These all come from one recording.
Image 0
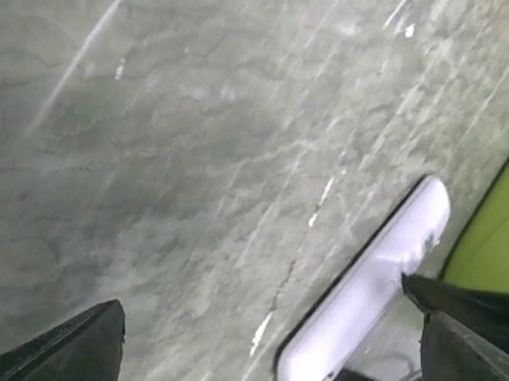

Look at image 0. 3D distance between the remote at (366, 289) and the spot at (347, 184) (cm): 6.6
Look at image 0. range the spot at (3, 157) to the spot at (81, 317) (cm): 3.7
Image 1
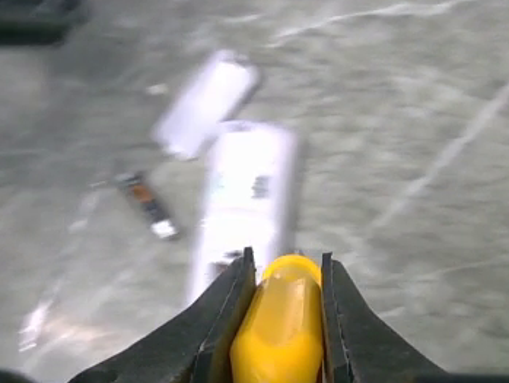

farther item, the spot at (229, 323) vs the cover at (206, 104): cover at (206, 104)
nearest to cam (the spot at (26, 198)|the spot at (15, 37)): spot at (15, 37)
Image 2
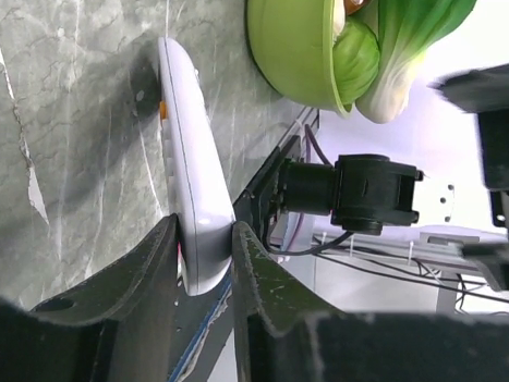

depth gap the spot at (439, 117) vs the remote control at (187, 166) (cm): 57.2
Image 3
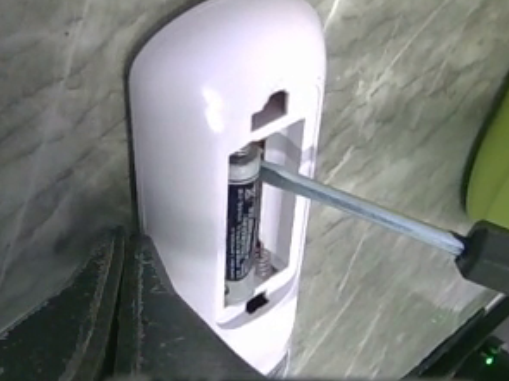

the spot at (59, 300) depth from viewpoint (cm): 9.9
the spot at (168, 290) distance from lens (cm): 10.6
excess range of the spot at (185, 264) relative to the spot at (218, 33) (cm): 2.4
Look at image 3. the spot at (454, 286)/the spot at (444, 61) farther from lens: spot at (454, 286)
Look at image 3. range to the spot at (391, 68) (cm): 20.6
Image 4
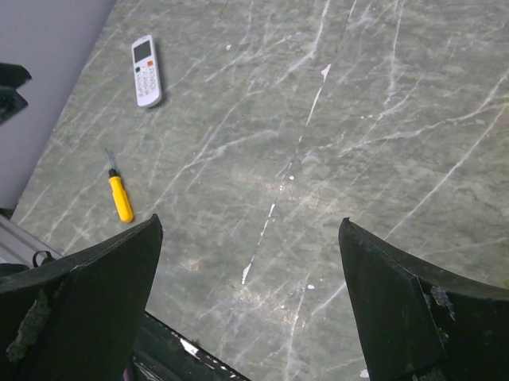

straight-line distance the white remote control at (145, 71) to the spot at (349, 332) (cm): 51.4
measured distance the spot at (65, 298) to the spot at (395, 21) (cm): 49.1
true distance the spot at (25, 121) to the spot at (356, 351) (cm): 70.8
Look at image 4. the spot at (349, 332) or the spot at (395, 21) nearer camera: spot at (349, 332)
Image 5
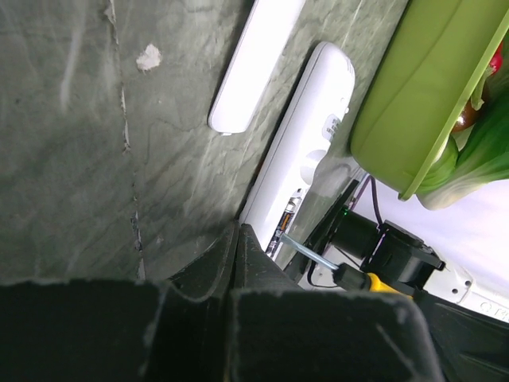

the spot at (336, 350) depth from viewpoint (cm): 3.0
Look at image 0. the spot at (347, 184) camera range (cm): 25.8
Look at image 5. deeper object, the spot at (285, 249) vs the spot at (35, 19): spot at (285, 249)
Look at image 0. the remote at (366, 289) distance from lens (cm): 29.5
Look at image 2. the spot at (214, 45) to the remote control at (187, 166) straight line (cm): 19.9
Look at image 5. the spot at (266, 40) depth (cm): 10.0
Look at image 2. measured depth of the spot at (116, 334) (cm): 6.4
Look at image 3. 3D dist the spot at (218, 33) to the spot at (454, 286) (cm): 28.7
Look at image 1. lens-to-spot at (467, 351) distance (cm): 28.8
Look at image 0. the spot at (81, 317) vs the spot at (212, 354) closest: spot at (81, 317)
